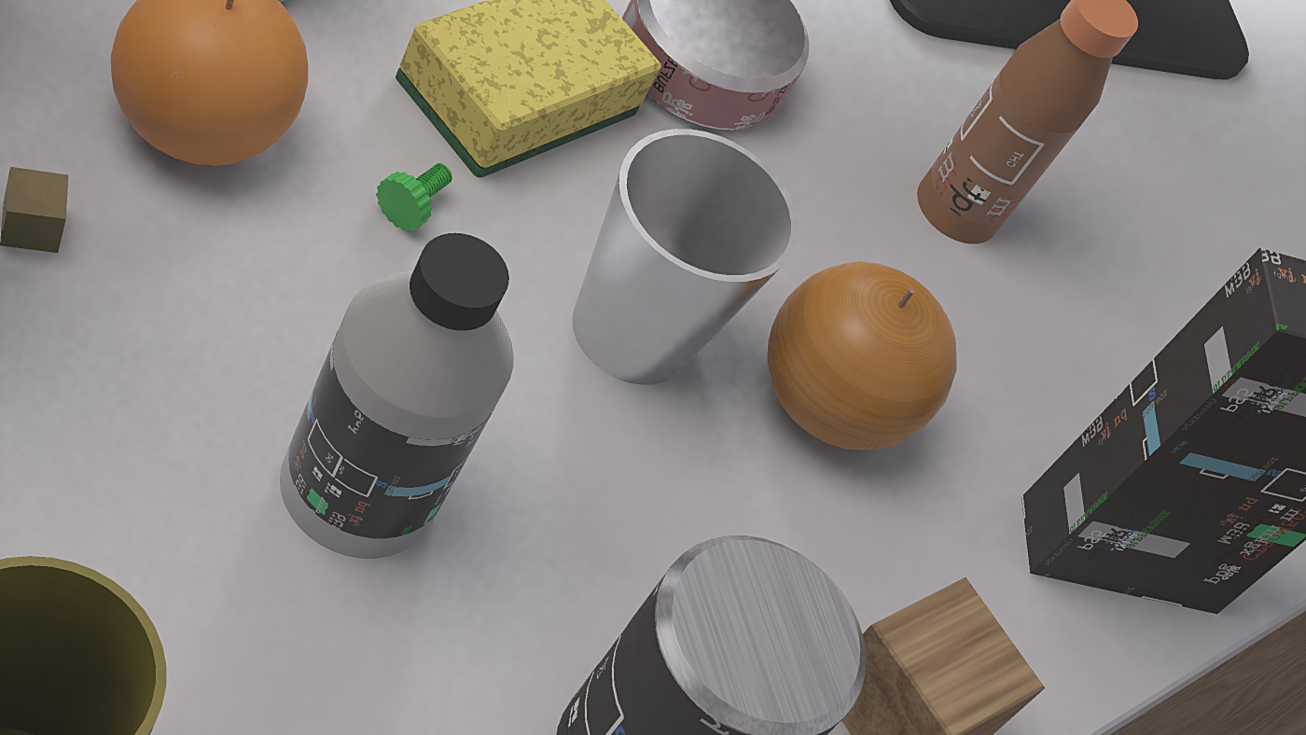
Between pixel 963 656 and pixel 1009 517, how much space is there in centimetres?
13.0

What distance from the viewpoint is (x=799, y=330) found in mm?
836

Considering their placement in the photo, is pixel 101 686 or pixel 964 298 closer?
pixel 101 686

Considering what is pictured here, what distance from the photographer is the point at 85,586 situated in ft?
1.970

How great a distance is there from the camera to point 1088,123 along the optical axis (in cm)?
106.1

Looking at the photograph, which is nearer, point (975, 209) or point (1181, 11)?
point (975, 209)

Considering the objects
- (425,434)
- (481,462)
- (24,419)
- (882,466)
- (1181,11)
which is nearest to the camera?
(425,434)

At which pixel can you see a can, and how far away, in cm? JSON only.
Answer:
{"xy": [721, 57], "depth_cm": 93.6}

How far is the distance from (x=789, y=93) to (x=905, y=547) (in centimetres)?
24.7

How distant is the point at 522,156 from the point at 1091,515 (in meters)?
0.283

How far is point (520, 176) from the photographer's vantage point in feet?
2.949

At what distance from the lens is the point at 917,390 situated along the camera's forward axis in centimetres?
83.1

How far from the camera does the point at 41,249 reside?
788 mm

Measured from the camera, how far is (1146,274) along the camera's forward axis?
101.1 centimetres

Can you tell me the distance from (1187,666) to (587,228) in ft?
1.032

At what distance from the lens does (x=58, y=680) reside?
0.646m

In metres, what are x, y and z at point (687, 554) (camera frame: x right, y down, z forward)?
(0.011, 0.061, 0.683)

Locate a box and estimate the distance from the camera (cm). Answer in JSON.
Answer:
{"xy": [1190, 457], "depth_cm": 80.4}

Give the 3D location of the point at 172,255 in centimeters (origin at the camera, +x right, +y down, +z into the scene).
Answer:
(-18.6, -4.4, 81.0)
